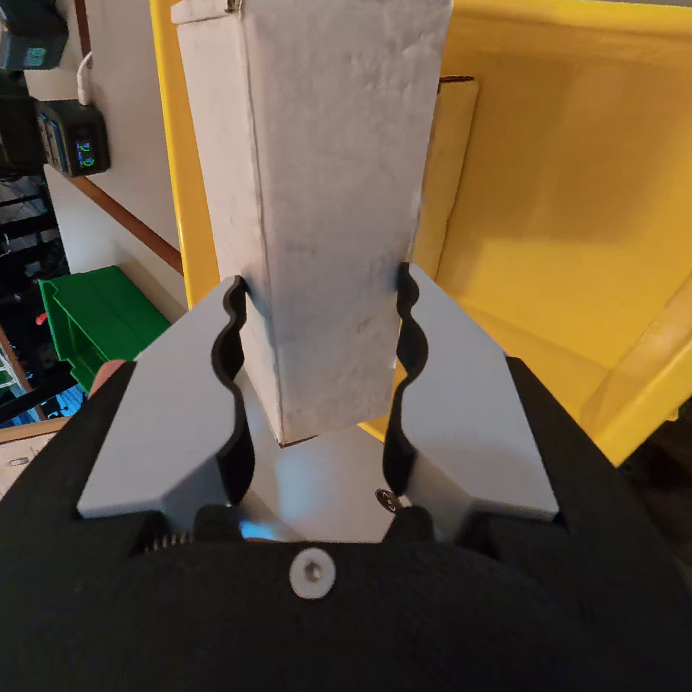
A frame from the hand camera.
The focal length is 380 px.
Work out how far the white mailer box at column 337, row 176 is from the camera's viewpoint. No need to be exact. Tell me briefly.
Roughly 11 cm.

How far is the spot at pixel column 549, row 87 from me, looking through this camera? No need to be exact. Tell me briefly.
Depth: 19 cm.

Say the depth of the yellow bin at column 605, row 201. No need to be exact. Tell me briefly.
Its depth is about 20 cm.

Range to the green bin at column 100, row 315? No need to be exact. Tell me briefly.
The green bin at column 100, row 315 sits about 50 cm away.

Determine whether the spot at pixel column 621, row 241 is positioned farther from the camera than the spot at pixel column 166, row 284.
no

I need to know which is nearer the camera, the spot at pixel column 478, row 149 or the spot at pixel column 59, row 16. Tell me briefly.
The spot at pixel column 478, row 149 is in front.

